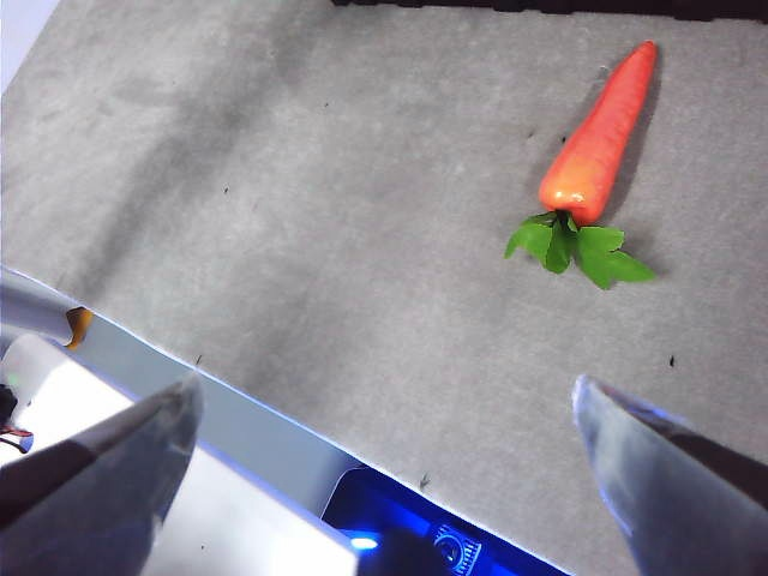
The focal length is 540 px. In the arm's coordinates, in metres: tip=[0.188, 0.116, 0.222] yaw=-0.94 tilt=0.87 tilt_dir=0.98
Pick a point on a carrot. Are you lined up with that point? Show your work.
Carrot: at (600, 133)
Spot straight below the gripper: (530, 476)
Gap right in the image ≈ 0.068 m
Gap up in the image ≈ 0.195 m
Image right, in the arm's axes = (cos(yaw), sin(yaw)) = (cos(-0.94), sin(-0.94)) = (0.590, -0.808)
Image up, in the arm's axes = (-sin(yaw), cos(yaw)) = (0.808, 0.590)
Move = gap right · image right + gap up · image up = 0.068 · (0.590, -0.808) + 0.195 · (0.808, 0.590) = (0.198, 0.060) m
Goal = tip + move = (0.188, 0.116) + (0.198, 0.060) = (0.386, 0.176) m
Distance to move = √(0.198² + 0.060²) = 0.207 m
Lined up (within 0.02 m)? 0.207 ≥ 0.02, so no
